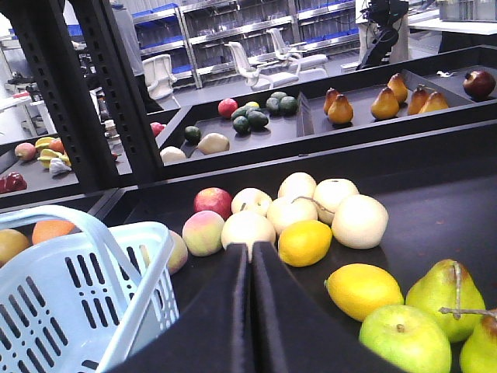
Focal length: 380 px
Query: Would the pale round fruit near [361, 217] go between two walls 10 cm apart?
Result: yes
